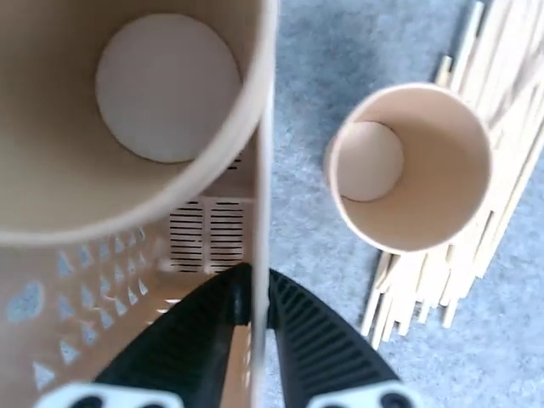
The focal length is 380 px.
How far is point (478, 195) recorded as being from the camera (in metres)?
0.172

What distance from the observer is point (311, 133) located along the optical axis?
0.249m

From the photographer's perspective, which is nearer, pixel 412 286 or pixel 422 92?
pixel 422 92

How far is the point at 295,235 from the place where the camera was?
0.844 ft

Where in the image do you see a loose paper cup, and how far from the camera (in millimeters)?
(408, 166), 242 millimeters

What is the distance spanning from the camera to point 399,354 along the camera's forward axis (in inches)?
10.68

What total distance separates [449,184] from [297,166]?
0.311ft

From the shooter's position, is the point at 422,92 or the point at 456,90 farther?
the point at 456,90

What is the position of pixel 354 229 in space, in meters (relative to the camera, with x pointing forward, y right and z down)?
(0.168, 0.031, 0.011)

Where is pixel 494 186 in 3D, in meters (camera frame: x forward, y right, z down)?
(0.253, 0.139, -0.012)

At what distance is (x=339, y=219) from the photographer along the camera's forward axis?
25.8 centimetres

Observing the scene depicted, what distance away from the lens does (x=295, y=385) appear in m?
0.082

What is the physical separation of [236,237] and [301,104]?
9.5 cm

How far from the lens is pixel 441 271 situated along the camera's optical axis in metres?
0.259

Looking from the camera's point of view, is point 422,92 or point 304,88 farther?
point 304,88

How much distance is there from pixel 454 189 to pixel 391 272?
0.085 metres

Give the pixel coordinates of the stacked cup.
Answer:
[171,85]

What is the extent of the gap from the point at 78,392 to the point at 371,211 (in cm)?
18.8

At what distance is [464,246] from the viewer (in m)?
0.255
